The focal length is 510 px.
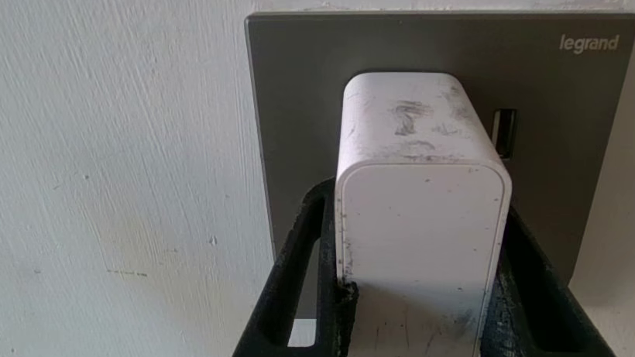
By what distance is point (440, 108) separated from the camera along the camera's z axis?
0.349ft

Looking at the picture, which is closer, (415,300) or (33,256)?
(415,300)

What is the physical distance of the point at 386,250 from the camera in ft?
0.303

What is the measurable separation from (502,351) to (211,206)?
0.333 ft

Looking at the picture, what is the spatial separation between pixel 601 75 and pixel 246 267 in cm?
11.8

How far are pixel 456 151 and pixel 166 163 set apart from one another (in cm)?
9.5

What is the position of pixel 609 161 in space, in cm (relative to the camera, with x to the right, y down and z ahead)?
(8.6, -0.5, 14.2)

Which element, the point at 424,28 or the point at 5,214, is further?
the point at 5,214

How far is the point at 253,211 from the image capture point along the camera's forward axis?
0.517ft

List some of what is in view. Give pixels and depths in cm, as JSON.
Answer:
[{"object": "wall socket", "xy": [578, 135], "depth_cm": 12.6}, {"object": "adapter", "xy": [422, 242], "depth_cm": 9.1}]

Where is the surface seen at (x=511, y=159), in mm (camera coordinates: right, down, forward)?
(52, -5, 131)

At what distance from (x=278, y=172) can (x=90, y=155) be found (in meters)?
0.058

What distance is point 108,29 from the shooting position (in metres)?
0.139

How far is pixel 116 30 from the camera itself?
0.139 m

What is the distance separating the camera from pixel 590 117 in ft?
0.407

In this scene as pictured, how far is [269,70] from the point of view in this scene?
13.0 cm

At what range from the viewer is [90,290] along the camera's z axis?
18.0 cm

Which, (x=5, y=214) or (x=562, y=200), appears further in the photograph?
(x=5, y=214)
